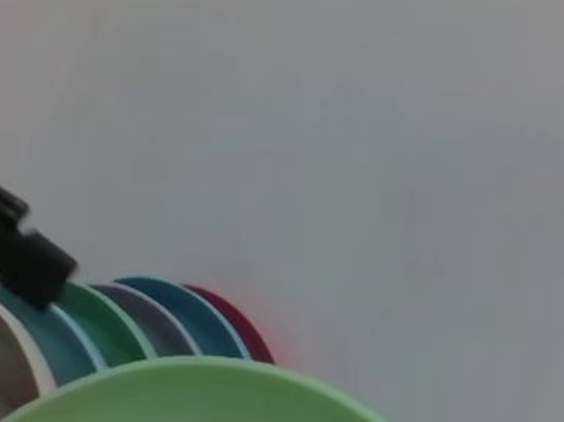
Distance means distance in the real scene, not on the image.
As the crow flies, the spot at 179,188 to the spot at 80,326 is 16.2 centimeters.
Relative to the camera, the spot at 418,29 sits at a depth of 53.5 centimeters.
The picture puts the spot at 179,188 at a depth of 61.6 centimeters.
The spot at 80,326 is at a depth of 47.7 centimeters.
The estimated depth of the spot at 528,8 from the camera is 50.0 centimeters.
